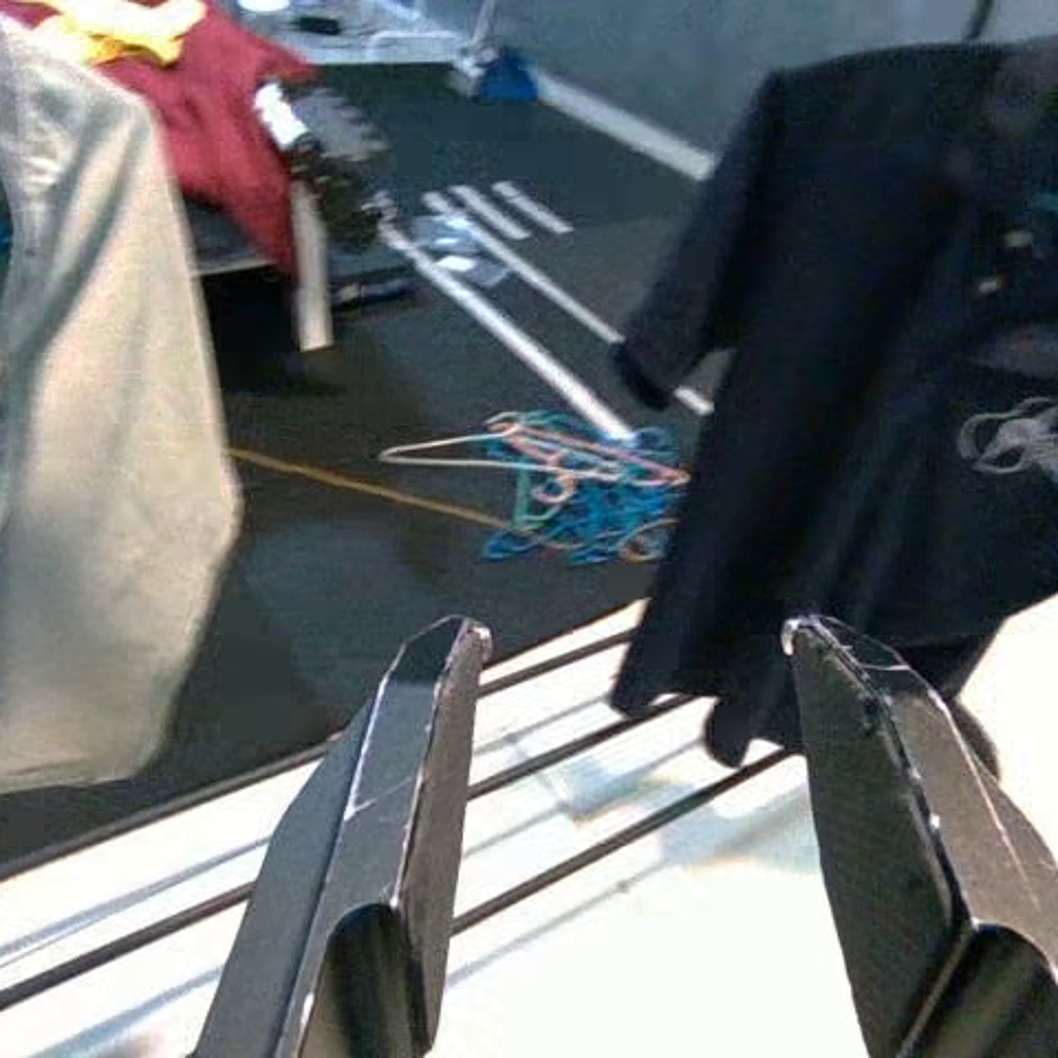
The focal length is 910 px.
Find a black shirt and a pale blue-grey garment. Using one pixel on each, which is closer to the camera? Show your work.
Black shirt: pixel (986, 408), depth ≈ 57.4 cm
Pale blue-grey garment: pixel (56, 497), depth ≈ 31.2 cm
Compare the depths: 31.2 < 57.4
Answer: pale blue-grey garment
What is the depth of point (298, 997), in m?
0.063
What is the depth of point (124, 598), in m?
0.358
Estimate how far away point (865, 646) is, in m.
0.103
